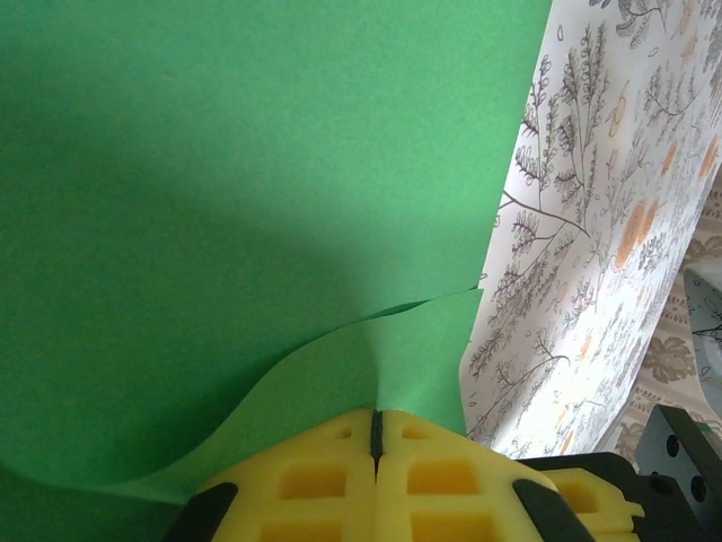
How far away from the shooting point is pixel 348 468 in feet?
0.224

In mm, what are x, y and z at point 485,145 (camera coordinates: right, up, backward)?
(26, 27, -95)

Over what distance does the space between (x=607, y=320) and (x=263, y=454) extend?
0.853 ft

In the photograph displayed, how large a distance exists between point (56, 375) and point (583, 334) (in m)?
0.241

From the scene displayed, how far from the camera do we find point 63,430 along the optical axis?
52 mm

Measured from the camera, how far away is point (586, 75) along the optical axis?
0.400 feet

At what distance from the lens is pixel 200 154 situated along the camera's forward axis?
0.053 m

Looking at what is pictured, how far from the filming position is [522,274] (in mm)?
136

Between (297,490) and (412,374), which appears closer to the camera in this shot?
(297,490)

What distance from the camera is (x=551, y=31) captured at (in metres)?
0.099

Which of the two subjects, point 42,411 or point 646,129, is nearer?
point 42,411

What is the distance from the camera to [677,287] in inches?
21.57

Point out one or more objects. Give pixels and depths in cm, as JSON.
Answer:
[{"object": "green sheet", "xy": [248, 192], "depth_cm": 5.9}]

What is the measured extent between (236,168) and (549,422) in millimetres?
243

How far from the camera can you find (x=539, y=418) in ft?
0.722

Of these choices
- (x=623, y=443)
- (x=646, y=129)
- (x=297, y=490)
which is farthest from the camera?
(x=623, y=443)

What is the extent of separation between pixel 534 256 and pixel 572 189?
28mm

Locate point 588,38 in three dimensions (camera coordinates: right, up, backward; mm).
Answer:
(59, 62, -115)
